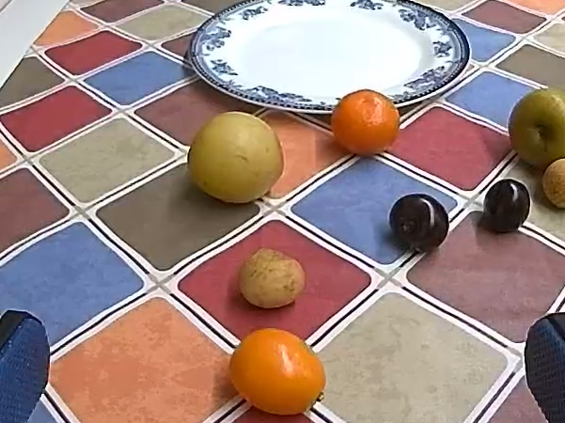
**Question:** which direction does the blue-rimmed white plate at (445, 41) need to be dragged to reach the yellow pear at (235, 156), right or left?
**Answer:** Left

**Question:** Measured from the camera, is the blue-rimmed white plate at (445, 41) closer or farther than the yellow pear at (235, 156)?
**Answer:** Farther

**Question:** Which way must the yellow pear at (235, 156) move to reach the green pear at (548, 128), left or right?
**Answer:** Right

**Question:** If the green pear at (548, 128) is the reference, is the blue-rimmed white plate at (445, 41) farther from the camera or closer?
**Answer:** Farther

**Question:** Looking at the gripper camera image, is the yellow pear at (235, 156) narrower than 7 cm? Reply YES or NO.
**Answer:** YES

